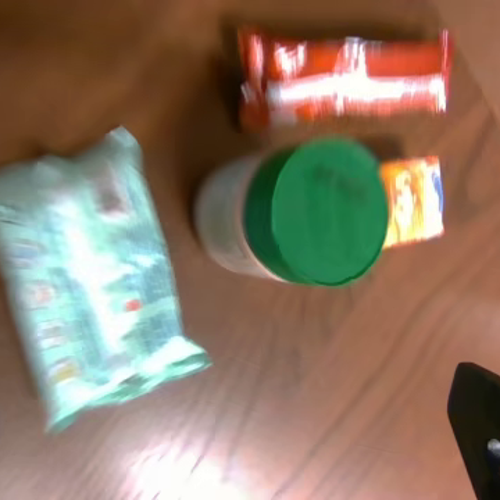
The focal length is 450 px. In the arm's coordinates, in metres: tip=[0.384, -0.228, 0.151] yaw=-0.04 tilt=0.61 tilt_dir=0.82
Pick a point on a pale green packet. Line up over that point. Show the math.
Pale green packet: at (85, 292)
Going straight down, the gripper lands at: (92, 320)
Gap right in the picture ≈ -0.004 m
Gap up in the picture ≈ 0.015 m
Picture right, in the arm's axes = (cos(yaw), sin(yaw)) = (cos(-0.04), sin(-0.04)) = (0.999, -0.040)
Picture up, in the arm's axes = (-sin(yaw), cos(yaw)) = (0.040, 0.999)
Move = gap right * picture right + gap up * picture up = -0.004 * (0.999, -0.040) + 0.015 * (0.040, 0.999) = (-0.003, 0.015) m
Goal = tip + move = (0.384, -0.228) + (-0.003, 0.015) = (0.381, -0.213) m
Distance to move = sqrt((-0.003)^2 + 0.015^2) = 0.015 m
Already lined up (within 0.02 m)? 0.015 < 0.02, so yes
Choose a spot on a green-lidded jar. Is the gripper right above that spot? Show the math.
Green-lidded jar: at (314, 214)
Going straight down, the gripper lands at: (92, 320)
Gap right in the picture ≈ 0.083 m
Gap up in the picture ≈ 0.051 m
Picture right, in the arm's axes = (cos(yaw), sin(yaw)) = (cos(-0.04), sin(-0.04)) = (0.999, -0.040)
Picture up, in the arm's axes = (-sin(yaw), cos(yaw)) = (0.040, 0.999)
Move = gap right * picture right + gap up * picture up = 0.083 * (0.999, -0.040) + 0.051 * (0.040, 0.999) = (0.085, 0.048) m
Goal = tip + move = (0.384, -0.228) + (0.085, 0.048) = (0.469, -0.180) m
Distance to move = sqrt(0.085^2 + 0.048^2) = 0.098 m
Lined up (within 0.02 m)? 0.098 >= 0.02, so no
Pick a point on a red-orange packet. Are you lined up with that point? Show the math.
Red-orange packet: at (343, 77)
Going straight down, the gripper lands at: (92, 320)
Gap right in the picture ≈ 0.147 m
Gap up in the picture ≈ 0.144 m
Picture right, in the arm's axes = (cos(yaw), sin(yaw)) = (cos(-0.04), sin(-0.04)) = (0.999, -0.040)
Picture up, in the arm's axes = (-sin(yaw), cos(yaw)) = (0.040, 0.999)
Move = gap right * picture right + gap up * picture up = 0.147 * (0.999, -0.040) + 0.144 * (0.040, 0.999) = (0.153, 0.138) m
Goal = tip + move = (0.384, -0.228) + (0.153, 0.138) = (0.537, -0.090) m
Distance to move = sqrt(0.153^2 + 0.138^2) = 0.206 m
Lined up (within 0.02 m)? 0.206 >= 0.02, so no
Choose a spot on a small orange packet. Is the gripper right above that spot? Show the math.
Small orange packet: at (413, 197)
Going straight down, the gripper lands at: (92, 320)
Gap right in the picture ≈ 0.202 m
Gap up in the picture ≈ 0.072 m
Picture right, in the arm's axes = (cos(yaw), sin(yaw)) = (cos(-0.04), sin(-0.04)) = (0.999, -0.040)
Picture up, in the arm's axes = (-sin(yaw), cos(yaw)) = (0.040, 0.999)
Move = gap right * picture right + gap up * picture up = 0.202 * (0.999, -0.040) + 0.072 * (0.040, 0.999) = (0.205, 0.064) m
Goal = tip + move = (0.384, -0.228) + (0.205, 0.064) = (0.589, -0.164) m
Distance to move = sqrt(0.205^2 + 0.064^2) = 0.215 m
Lined up (within 0.02 m)? 0.215 >= 0.02, so no
